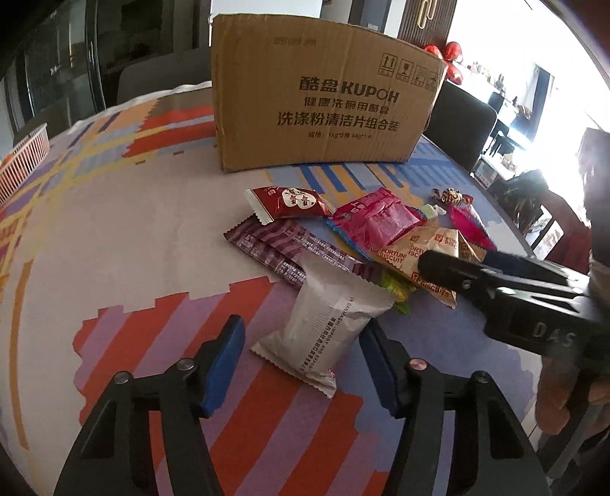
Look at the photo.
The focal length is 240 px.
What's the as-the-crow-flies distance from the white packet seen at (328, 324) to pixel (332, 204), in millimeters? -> The distance is about 128 millimeters.
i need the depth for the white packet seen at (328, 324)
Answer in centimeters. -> It's roughly 10 centimeters from the lens.
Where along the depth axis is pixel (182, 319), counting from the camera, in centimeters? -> It's roughly 13 centimeters from the lens.
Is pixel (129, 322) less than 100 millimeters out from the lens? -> Nope
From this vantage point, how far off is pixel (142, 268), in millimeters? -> Pixel (142, 268) sits about 141 millimeters away.
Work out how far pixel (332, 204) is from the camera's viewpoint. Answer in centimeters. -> Pixel (332, 204) sits about 20 centimeters away.
